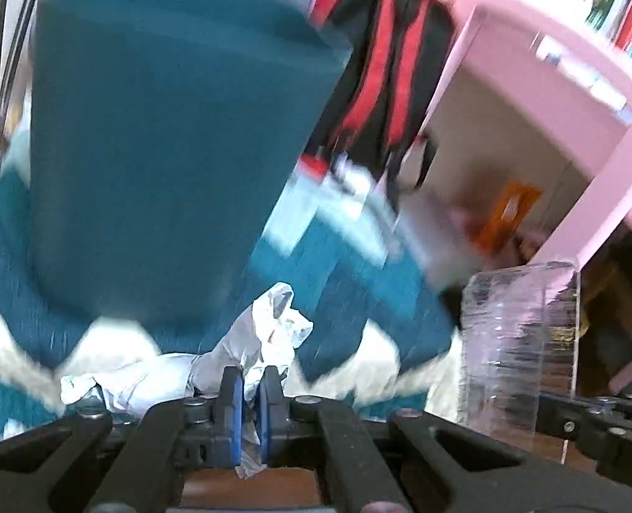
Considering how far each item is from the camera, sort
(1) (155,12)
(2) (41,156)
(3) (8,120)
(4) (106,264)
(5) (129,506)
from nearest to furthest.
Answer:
1. (5) (129,506)
2. (2) (41,156)
3. (4) (106,264)
4. (1) (155,12)
5. (3) (8,120)

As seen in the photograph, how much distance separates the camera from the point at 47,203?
313 mm

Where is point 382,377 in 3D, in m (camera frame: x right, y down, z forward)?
(0.090, 0.157, 0.587)

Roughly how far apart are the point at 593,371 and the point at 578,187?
0.691 meters

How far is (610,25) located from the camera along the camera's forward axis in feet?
2.128

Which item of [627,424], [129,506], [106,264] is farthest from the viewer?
[106,264]

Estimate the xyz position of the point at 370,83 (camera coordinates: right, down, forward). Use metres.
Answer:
(0.096, -0.283, 0.725)

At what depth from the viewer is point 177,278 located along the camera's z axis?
15.27 inches

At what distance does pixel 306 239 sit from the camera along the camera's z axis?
0.641 metres

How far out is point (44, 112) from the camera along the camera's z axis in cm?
26.1

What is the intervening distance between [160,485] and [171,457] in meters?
0.012

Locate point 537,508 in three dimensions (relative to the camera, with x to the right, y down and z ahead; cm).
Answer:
(3.5, 3.7, 5.7)

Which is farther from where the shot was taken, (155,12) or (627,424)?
(155,12)

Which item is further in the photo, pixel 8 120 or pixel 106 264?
pixel 8 120

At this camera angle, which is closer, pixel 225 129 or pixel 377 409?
pixel 225 129

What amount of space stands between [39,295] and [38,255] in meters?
0.053

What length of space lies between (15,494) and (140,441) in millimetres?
27

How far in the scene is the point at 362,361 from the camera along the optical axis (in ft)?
1.769

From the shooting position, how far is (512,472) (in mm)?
68

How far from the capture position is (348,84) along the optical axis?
28.32 inches

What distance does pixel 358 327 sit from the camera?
0.555 m

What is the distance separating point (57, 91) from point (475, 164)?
40.65 inches

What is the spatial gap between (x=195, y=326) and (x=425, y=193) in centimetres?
77.4
